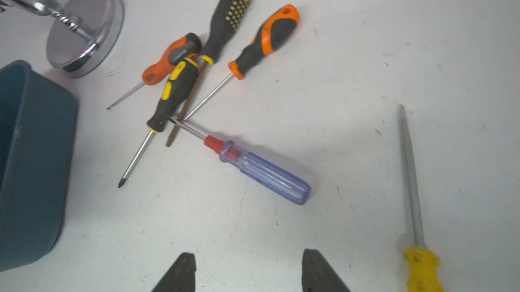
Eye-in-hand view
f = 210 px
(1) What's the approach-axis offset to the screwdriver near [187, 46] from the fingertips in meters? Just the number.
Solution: 0.18
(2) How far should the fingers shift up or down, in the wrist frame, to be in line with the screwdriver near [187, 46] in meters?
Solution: up by 0.07
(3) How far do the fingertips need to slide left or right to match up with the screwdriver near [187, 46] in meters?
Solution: left by 0.05
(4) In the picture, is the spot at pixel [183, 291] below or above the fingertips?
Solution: below
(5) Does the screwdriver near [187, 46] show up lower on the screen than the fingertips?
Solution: no
